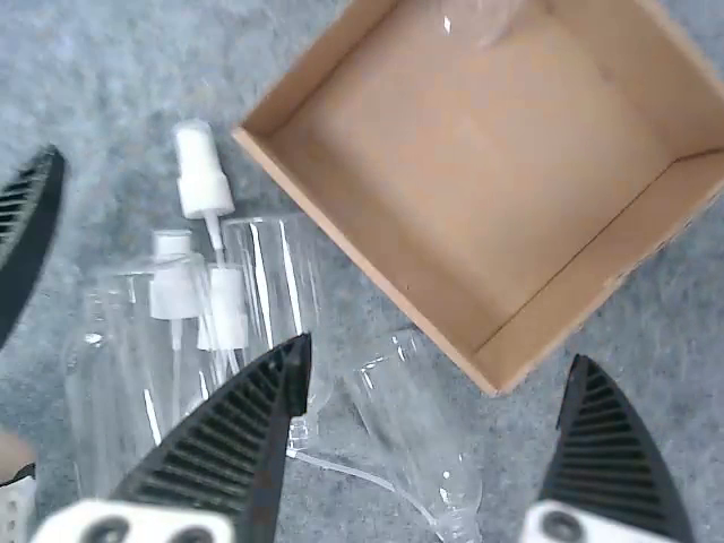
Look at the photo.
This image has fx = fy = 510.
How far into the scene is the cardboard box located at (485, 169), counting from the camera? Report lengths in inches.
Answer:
approximately 10.5 inches
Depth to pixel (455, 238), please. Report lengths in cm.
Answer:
approximately 26.6 centimeters
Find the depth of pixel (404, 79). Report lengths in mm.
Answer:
approximately 261 millimeters
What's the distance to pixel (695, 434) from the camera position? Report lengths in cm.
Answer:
approximately 27.1 centimeters
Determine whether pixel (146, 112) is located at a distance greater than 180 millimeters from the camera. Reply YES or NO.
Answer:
YES
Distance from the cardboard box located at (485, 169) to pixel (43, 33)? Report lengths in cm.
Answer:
approximately 24.2 centimeters
